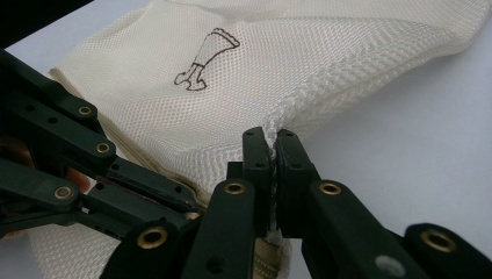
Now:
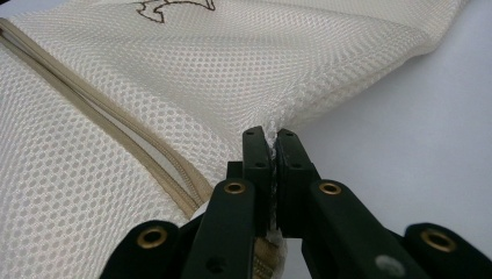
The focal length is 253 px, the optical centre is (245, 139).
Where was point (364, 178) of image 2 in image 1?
[389, 163]
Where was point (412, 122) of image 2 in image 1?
[436, 110]
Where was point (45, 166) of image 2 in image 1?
hidden
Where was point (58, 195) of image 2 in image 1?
hidden
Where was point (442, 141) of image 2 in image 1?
[468, 127]
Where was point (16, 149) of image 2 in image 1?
hidden
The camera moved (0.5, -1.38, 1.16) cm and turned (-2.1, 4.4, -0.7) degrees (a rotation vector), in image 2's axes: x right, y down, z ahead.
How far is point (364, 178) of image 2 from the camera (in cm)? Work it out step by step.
Match in image 1: (389, 163)
Lens distortion: small
With the camera's turn undone = (389, 163) rotated by (2.1, -4.4, 0.7) degrees = (364, 154)
Disparity in y = 154 - 178 = -24 px
Pixels from centre = 154 - 139 = 15 px
Depth = (focal length × move down - pixels from centre × move ahead) / disparity = (253 × (-1.38) - 15 × 1.16) / (-24) = (-349.14 - 17.4) / (-24) = -366.54 / (-24) = 15.3 cm
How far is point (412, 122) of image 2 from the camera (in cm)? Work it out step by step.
Match in image 1: (436, 110)
Lens distortion: small
With the camera's turn undone = (436, 110) rotated by (2.1, -4.4, 0.7) degrees = (408, 104)
Disparity in y = 104 - 122 = -18 px
Pixels from centre = 104 - 139 = -35 px
Depth = (focal length × move down - pixels from centre × move ahead) / disparity = (253 × (-1.38) - (-35) × 1.16) / (-18) = (-349.14 - (-40.6)) / (-18) = -308.54 / (-18) = 17.1 cm
